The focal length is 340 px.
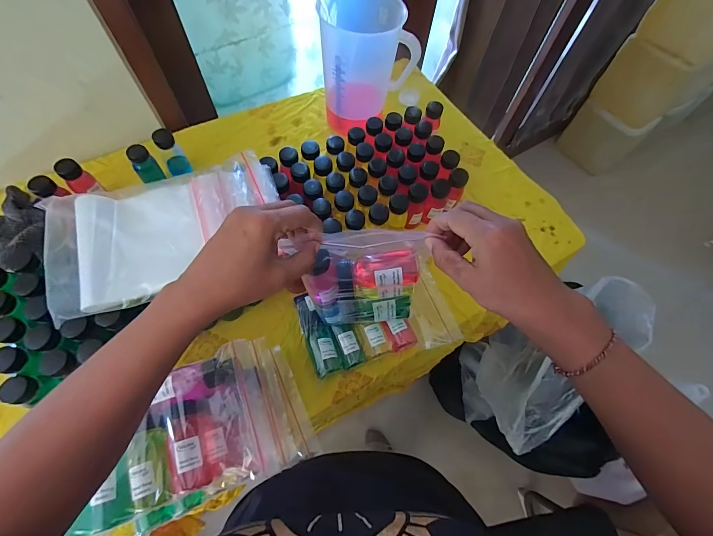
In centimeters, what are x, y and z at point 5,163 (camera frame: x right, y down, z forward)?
(-61.2, -18.2, 59.1)

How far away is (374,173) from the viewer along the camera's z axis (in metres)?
0.575

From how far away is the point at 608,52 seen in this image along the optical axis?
1303 millimetres

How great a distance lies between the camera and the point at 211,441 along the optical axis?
0.389 meters

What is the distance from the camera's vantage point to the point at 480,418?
101.5 centimetres

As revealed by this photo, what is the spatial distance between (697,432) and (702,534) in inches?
2.49

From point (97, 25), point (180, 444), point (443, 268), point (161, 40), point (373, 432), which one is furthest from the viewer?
point (373, 432)

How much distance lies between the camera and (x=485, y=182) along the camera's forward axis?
26.60 inches

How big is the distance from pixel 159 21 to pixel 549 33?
3.672ft

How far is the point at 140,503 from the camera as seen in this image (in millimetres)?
345

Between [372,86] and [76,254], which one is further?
[372,86]

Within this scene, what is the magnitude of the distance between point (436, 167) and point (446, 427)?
114.5 centimetres

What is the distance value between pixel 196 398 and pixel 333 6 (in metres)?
0.680

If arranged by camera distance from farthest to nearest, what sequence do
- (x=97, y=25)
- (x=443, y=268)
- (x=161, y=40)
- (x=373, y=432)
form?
(x=373, y=432), (x=161, y=40), (x=97, y=25), (x=443, y=268)

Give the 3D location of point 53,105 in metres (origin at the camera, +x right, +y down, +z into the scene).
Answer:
(-0.507, -0.272, 0.567)

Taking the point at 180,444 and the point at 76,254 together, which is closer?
the point at 180,444

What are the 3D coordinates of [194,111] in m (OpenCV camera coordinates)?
(-0.380, -0.367, 0.798)

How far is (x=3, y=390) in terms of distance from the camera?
0.396 meters

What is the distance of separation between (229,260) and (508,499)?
1.343 m

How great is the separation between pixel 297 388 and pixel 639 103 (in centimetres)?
175.9

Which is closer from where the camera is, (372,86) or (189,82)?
(372,86)

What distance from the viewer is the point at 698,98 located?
1541mm

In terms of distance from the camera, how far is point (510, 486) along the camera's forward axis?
116.5 cm
